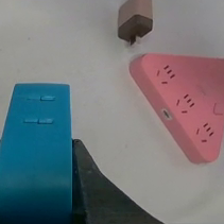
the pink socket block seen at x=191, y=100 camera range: 20.1 inches
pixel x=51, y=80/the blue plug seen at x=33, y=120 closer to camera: The blue plug seen at x=33, y=120
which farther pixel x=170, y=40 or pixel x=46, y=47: Pixel x=170, y=40
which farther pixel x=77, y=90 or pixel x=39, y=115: Pixel x=77, y=90
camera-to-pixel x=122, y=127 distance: 19.3 inches
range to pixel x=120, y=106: 19.5 inches
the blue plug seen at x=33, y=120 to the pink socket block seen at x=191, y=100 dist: 16.4 inches
